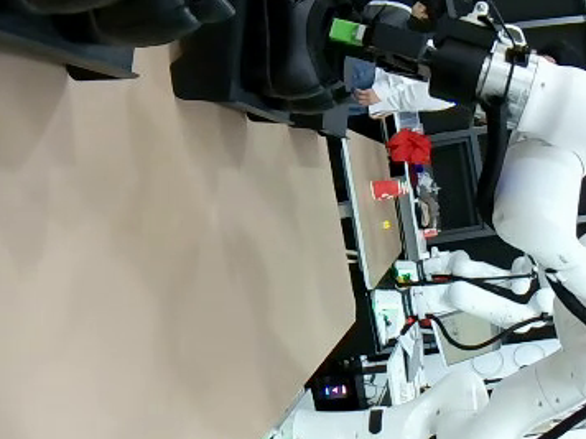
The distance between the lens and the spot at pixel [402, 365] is 250 cm.
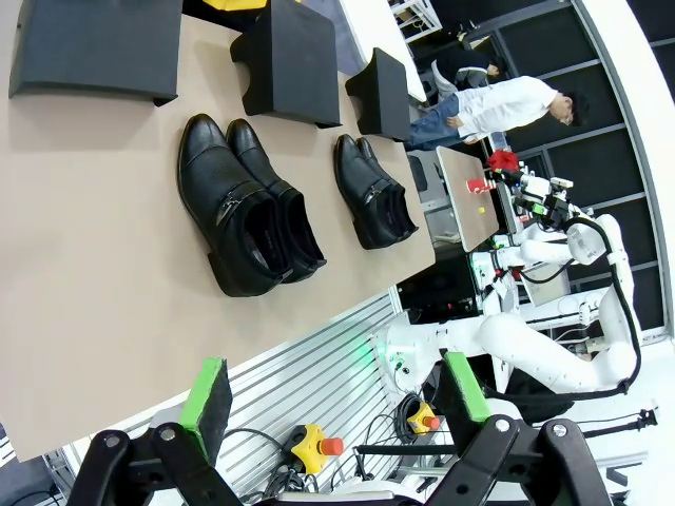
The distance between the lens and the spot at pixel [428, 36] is 448 cm.
